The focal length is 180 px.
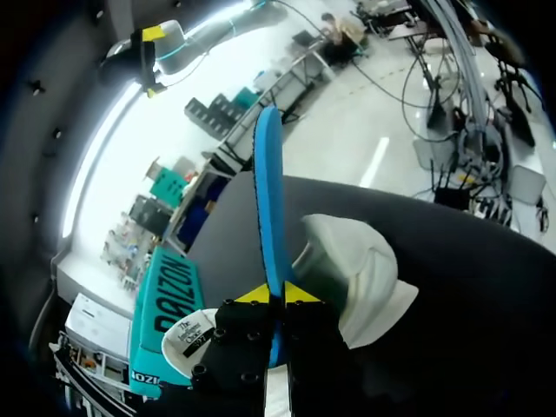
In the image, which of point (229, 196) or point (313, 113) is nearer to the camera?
point (229, 196)

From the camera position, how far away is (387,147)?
1.145m

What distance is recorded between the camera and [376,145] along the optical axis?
1.241m

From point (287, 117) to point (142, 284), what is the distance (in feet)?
10.871

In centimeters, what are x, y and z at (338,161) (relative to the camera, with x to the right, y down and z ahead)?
(52.7, -46.0, 152.1)

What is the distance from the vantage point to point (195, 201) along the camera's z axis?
251.6 centimetres

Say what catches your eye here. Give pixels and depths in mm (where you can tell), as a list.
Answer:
- insole [268, 200]: 91 mm
- shoe [369, 278]

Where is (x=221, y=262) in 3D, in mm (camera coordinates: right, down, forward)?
(-150, 130, 451)

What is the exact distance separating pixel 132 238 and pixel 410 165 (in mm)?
3671

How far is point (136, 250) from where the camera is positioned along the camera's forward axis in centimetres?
241.8

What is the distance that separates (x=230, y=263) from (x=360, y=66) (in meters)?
3.658

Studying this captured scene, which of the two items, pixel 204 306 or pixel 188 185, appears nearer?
pixel 204 306

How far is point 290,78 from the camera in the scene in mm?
2929

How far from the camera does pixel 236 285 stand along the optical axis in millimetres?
348

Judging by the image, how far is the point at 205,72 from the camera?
2.221m

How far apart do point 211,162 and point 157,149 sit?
1069mm

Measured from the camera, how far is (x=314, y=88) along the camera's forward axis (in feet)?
10.348

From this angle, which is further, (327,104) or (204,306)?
(327,104)
